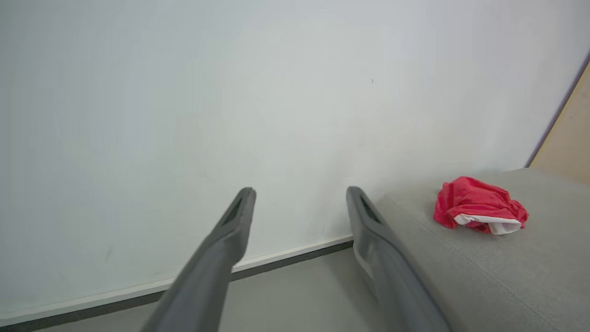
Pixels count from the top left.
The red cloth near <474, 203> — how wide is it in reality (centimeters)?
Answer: around 11 cm
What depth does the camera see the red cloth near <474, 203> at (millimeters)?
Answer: around 445 mm
